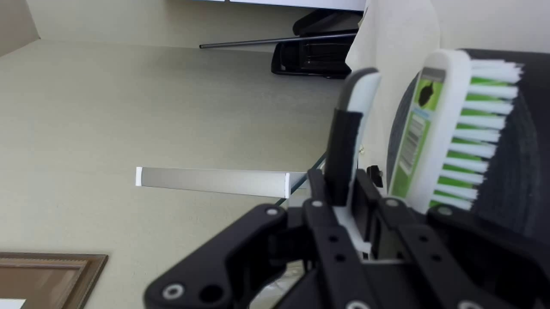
1. how far is the scrub brush at (x=438, y=133) from the point at (x=19, y=133) in real life
Tell me briefly.
About 1322 mm apart.
2. Estimate depth: the point at (x=208, y=114). Answer in a sentence.
I'd estimate 1237 mm.
3. Compute the depth difference, the point at (x=19, y=133) minus the scrub brush at (x=438, y=133). Tell me briefly.
About 934 mm further away.
